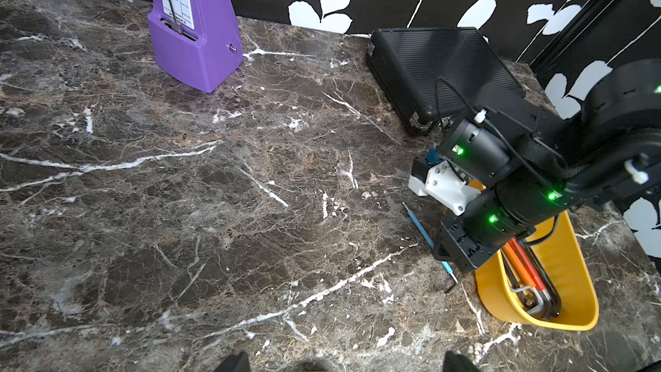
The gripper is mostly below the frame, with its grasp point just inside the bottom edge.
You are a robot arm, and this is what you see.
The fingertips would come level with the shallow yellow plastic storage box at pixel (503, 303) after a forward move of 7.7 inches.
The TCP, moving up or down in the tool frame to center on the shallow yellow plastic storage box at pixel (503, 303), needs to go 6.2 inches down.
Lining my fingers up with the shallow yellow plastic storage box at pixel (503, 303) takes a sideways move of 7.9 inches to the right.
